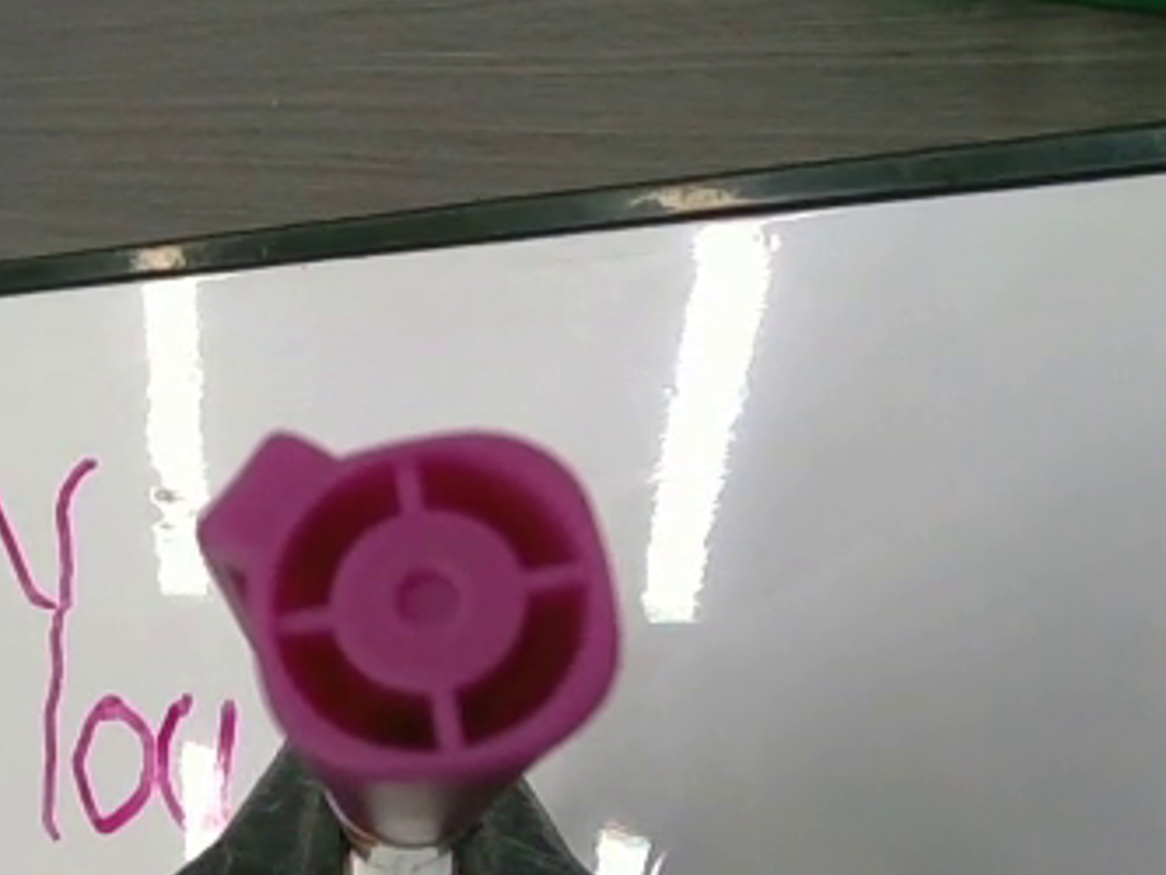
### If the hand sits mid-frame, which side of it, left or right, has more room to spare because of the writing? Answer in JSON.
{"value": "right"}

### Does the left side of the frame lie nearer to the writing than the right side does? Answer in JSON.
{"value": "yes"}

